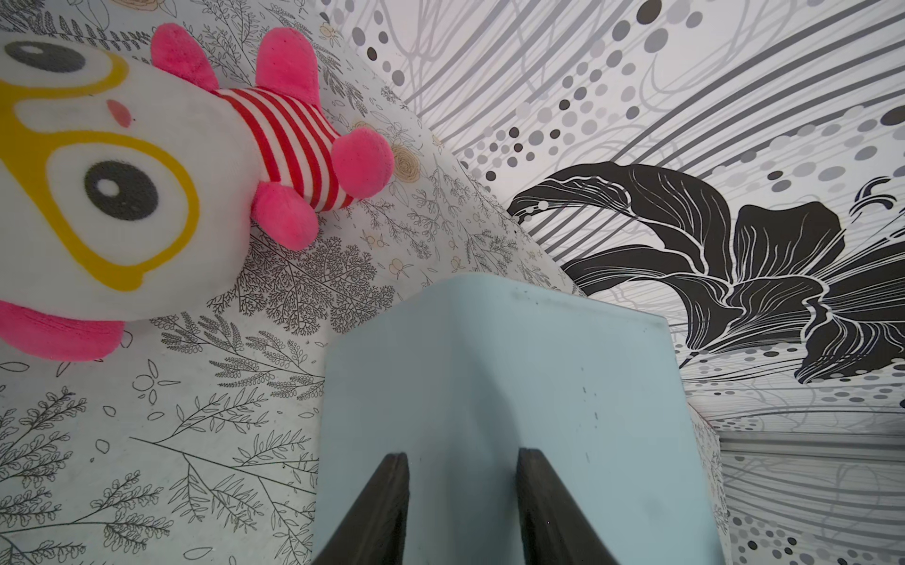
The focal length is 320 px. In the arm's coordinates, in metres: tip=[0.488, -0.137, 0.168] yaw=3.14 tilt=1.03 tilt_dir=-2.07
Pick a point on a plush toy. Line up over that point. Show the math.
Plush toy: at (98, 171)
Where the gripper would land: (451, 463)
Error right in the picture ~ -0.114 m
Error up in the picture ~ 0.096 m
Picture right, in the arm's axes = (cos(yaw), sin(yaw)) = (cos(3.14), sin(3.14)) = (-1.000, 0.002)
Picture up, in the arm's axes = (-sin(yaw), cos(yaw)) = (-0.002, -1.000)
Move = error right * picture right + error up * picture up = -0.114 * (-1.000, 0.002) + 0.096 * (-0.002, -1.000) = (0.114, -0.096) m
New position = tip + move = (0.488, -0.137) + (0.114, -0.096) = (0.602, -0.233) m
Length of the move = sqrt(0.114**2 + (-0.096)**2) = 0.149 m
Lined up before the move (within 0.02 m)? 0.149 >= 0.02, so no
